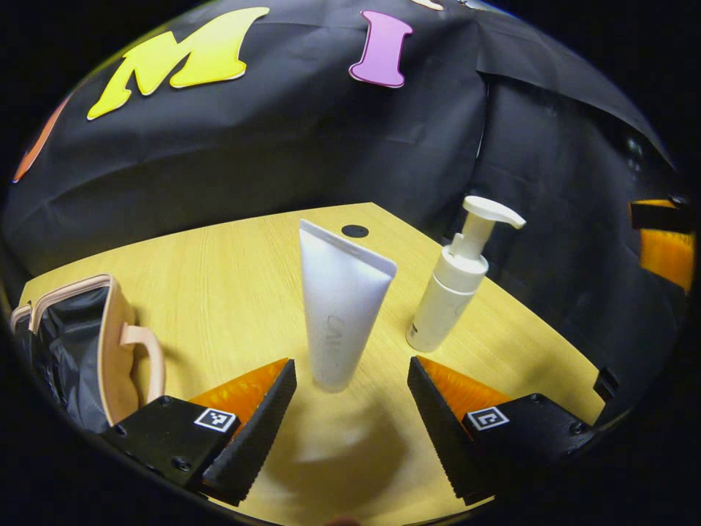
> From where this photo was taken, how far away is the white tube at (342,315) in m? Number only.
0.11
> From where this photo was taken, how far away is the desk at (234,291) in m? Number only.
0.27
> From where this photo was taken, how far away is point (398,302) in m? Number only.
0.29
